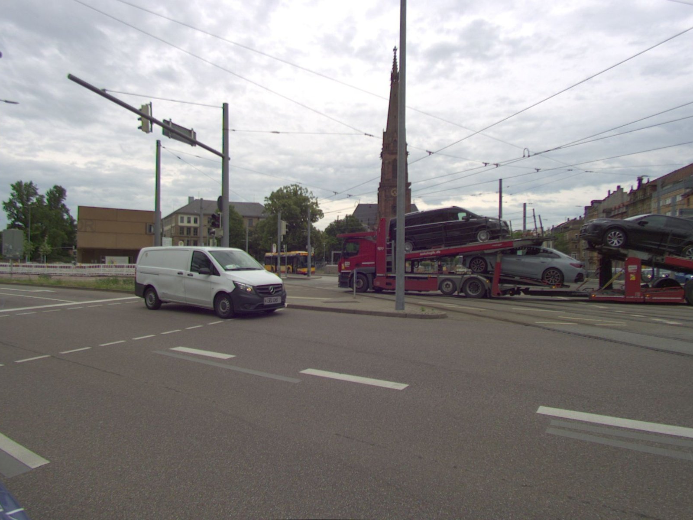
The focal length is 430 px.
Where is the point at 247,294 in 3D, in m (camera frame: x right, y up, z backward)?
(-2.63, -0.88, -11.31)

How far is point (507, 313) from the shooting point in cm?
1275

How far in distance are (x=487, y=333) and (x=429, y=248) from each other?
38.4 ft

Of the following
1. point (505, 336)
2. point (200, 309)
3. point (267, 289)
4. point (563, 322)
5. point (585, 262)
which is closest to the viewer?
point (505, 336)

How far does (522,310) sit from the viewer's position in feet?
44.9

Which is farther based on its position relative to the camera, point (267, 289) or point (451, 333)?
point (267, 289)

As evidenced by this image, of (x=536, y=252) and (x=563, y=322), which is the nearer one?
(x=563, y=322)

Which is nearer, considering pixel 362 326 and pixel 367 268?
pixel 362 326

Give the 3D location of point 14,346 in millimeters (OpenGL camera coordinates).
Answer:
(-5922, -1508, -7380)

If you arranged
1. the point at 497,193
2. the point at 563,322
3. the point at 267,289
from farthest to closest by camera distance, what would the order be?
the point at 497,193 > the point at 267,289 > the point at 563,322

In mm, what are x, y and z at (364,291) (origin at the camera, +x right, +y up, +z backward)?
(882, -1507, -21012)

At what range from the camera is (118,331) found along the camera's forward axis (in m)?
8.97

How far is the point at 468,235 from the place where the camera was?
18735mm

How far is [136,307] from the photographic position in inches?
508

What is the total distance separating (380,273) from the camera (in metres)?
20.7

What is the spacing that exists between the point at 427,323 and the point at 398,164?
14.4ft

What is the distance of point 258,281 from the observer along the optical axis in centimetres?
1182

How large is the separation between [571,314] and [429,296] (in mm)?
7574

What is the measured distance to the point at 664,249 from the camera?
17256 mm

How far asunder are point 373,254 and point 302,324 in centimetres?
1115

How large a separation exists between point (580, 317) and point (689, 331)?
2.59 meters

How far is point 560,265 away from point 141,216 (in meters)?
48.4

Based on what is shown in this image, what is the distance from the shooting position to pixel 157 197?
2059 cm
